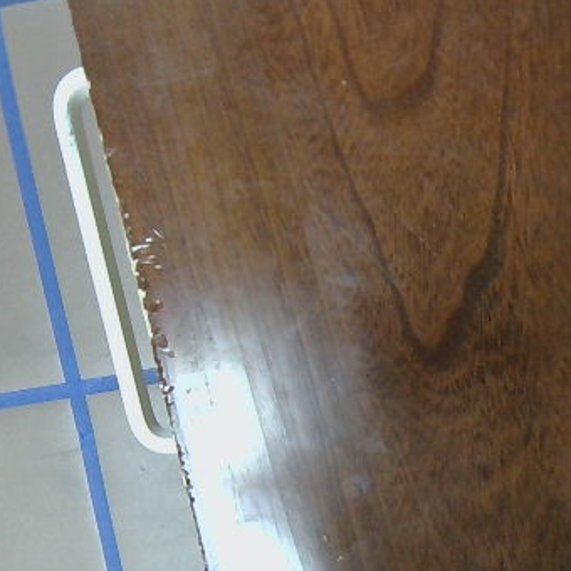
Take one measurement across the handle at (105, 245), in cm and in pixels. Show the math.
Physical span ≈ 16.2 cm
Endpoints: (64, 76), (155, 450)
Span in the image = √((155 − 64)² + (450 − 76)²) = 385 px
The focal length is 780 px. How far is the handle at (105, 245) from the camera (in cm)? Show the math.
Depth = focal length × physical span / span in the image = 780 × 16.2 / 385 = 32.8 cm
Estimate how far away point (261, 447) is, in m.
0.287
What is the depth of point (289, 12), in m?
0.268
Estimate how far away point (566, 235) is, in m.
0.278
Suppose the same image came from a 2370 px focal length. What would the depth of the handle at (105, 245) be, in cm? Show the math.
Depth = focal length × physical span / span in the image = 2370 × 16.2 / 385 = 99.7 cm
